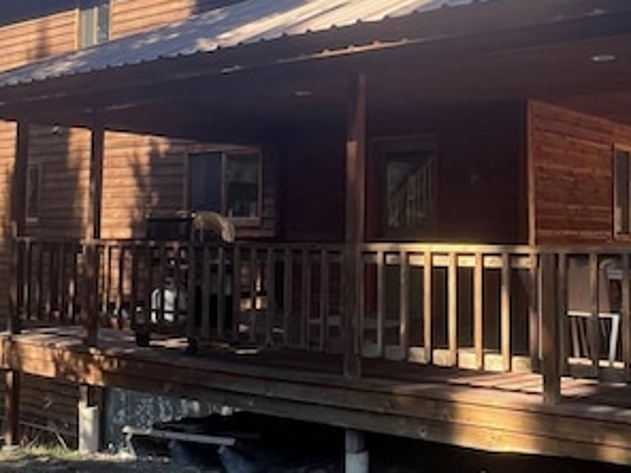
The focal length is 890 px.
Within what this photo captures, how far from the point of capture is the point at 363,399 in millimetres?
6585

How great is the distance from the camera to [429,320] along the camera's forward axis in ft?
20.5

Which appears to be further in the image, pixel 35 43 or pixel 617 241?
pixel 35 43

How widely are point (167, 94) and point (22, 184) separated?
2481 mm

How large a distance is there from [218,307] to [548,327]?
3.26 m

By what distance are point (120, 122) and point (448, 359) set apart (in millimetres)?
5391

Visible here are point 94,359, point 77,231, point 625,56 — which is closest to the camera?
point 625,56

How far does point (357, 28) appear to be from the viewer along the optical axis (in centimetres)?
611

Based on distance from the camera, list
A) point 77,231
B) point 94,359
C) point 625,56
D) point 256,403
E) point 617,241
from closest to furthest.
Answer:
1. point 625,56
2. point 256,403
3. point 94,359
4. point 617,241
5. point 77,231

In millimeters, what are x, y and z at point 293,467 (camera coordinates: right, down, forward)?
(-170, 1941, 7754)

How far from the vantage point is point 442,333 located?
9.47 meters

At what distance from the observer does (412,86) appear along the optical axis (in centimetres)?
792

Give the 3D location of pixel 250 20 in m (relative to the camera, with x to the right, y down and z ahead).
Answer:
(-0.63, -2.11, 8.61)

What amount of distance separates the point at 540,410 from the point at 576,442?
11.5 inches

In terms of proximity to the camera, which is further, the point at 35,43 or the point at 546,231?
the point at 35,43

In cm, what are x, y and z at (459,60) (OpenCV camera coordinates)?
(109, -133, 659)

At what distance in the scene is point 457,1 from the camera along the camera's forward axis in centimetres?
573

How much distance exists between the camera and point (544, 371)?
5.64m

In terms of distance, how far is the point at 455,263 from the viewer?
6.04 metres

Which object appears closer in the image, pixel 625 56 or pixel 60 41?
pixel 625 56

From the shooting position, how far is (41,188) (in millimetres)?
15566

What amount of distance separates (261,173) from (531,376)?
5936 millimetres

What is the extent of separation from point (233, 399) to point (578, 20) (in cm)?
424
